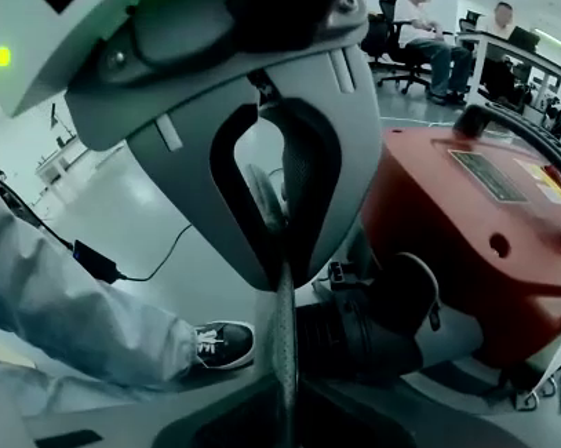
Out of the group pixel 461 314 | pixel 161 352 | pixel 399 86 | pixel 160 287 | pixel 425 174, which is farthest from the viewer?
pixel 399 86

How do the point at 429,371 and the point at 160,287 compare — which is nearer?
the point at 429,371

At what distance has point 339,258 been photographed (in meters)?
0.183

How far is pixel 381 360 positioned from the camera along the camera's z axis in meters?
0.079

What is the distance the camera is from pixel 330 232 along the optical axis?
0.340 feet

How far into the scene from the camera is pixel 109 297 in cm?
27.8

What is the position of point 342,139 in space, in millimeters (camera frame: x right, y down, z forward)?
(26, -37, 88)

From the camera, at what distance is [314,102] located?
8.1 cm

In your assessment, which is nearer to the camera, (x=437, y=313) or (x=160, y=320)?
(x=437, y=313)

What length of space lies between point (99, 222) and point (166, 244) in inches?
23.97

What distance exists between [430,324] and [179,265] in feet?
2.262

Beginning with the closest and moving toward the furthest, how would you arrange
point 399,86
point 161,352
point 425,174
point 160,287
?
1. point 425,174
2. point 161,352
3. point 160,287
4. point 399,86

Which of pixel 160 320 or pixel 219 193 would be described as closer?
pixel 219 193

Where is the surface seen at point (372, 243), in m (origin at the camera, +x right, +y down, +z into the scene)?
(0.062, 0.012, 0.133)

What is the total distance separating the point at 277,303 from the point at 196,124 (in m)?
0.084

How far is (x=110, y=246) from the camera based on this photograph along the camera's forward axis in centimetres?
79.7

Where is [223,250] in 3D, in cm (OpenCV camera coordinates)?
(-2.8, 1.2, 10.1)

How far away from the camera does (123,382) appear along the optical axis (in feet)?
0.850

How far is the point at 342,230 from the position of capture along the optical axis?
4.09 inches

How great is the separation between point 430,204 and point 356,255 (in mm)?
85

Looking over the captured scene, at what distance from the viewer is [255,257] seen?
0.338 feet

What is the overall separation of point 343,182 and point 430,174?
4.8cm
